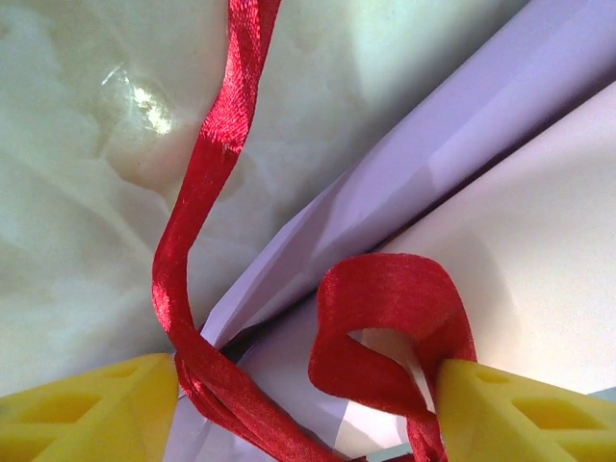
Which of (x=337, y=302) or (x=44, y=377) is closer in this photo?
(x=337, y=302)

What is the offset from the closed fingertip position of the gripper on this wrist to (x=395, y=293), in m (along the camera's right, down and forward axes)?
(0.018, -0.022, -0.016)

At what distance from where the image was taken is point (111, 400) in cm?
6.8

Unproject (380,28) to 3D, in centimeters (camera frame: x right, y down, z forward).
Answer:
(2.0, -5.3, 9.7)

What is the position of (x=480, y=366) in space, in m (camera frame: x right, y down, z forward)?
(0.039, 0.029, 0.082)

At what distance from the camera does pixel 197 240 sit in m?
0.12

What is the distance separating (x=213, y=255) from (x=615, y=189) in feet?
0.35

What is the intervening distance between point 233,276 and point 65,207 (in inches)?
2.43

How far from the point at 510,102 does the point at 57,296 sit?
12.7 centimetres

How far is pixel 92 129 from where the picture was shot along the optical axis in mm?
80

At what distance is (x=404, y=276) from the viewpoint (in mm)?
78

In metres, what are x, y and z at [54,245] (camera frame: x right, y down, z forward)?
(-0.062, 0.003, 0.094)

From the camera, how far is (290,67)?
0.09 meters

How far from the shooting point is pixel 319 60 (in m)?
0.10

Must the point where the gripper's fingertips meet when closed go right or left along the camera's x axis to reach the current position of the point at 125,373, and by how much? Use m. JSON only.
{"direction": "left", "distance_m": 0.038}

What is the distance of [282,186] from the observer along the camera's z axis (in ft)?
0.39

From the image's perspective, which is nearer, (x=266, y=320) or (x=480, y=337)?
(x=480, y=337)

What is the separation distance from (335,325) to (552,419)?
0.04 meters

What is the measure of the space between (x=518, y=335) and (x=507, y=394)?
18 mm

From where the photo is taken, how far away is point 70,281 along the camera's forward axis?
0.10 m

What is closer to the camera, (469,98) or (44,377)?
(469,98)

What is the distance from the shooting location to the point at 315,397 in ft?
0.34

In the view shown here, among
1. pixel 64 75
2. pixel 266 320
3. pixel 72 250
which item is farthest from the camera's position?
pixel 266 320

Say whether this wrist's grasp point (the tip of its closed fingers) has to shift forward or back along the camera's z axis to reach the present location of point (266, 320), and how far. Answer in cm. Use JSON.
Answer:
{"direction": "forward", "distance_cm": 2.6}

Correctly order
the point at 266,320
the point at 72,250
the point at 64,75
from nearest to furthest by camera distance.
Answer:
the point at 64,75 → the point at 72,250 → the point at 266,320

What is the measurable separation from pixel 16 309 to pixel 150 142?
0.198ft

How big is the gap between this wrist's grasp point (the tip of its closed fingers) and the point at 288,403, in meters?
0.02
